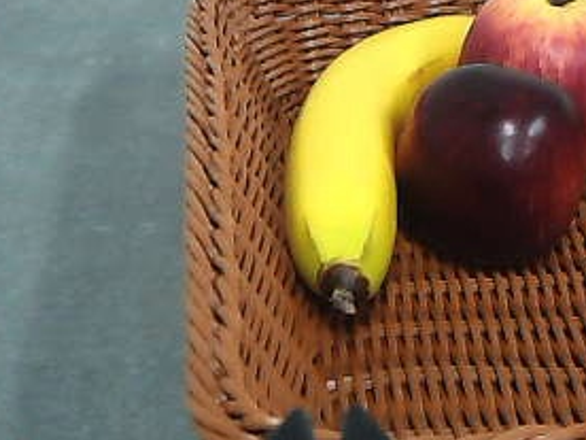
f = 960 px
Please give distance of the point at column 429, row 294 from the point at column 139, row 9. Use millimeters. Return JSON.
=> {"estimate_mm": 321}
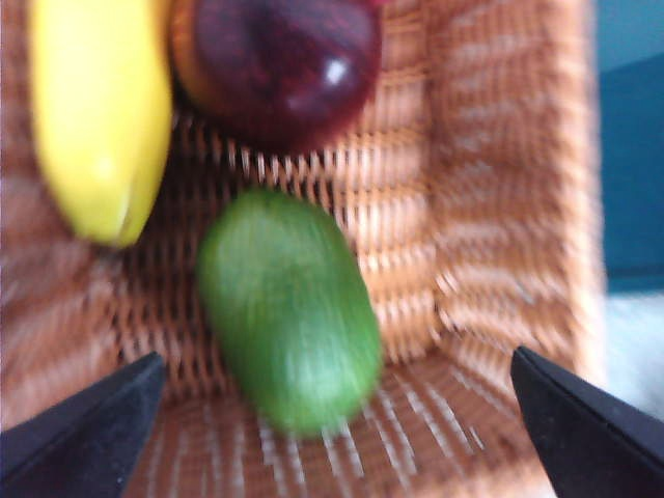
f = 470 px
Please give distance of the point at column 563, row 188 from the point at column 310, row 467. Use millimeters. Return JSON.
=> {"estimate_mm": 125}
